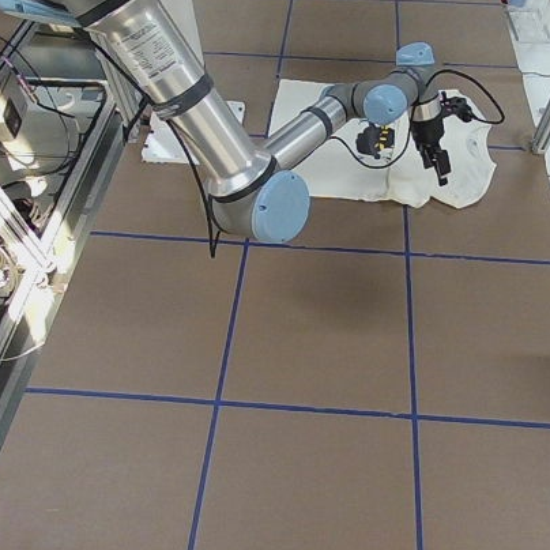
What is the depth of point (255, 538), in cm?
88.2
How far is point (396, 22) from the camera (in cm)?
184.6
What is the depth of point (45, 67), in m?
3.061
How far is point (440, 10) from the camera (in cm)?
188.3
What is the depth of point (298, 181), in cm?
79.3
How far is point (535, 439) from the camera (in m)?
0.979
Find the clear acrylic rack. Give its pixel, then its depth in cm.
(530, 7), 191.7 cm
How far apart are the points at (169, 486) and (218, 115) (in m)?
0.675
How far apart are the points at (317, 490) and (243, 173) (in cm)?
59.3
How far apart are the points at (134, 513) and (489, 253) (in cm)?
95.2
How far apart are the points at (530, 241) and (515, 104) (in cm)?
54.7
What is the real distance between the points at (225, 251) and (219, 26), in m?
1.010
